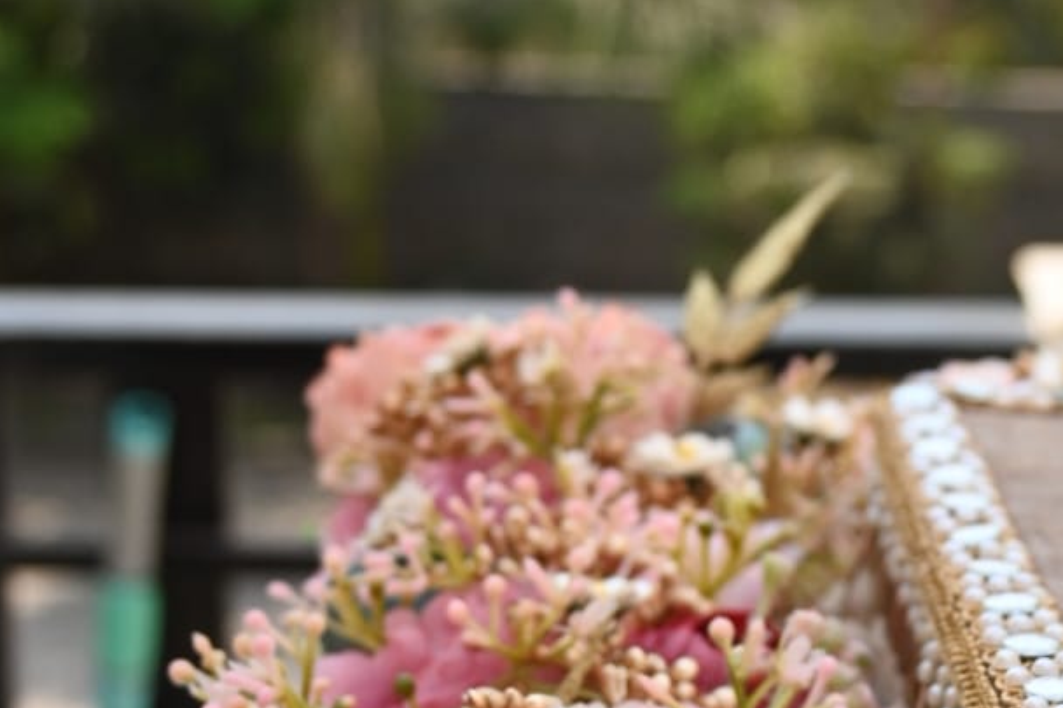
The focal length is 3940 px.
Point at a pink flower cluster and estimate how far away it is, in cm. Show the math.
Pixel: (495, 392)
Opposite edges: (312, 416), (687, 360)
Size in the image = √((687 - 312)² + (416 - 360)²) = 379 px
Actual size ≈ 7.0 cm
Distance from the camera = focal length · actual size / size in the image = 3940 · 7.0 / 379 = 72.8 cm
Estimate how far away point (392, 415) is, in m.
0.719
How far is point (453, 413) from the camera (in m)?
0.717
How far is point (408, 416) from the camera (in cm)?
71.8
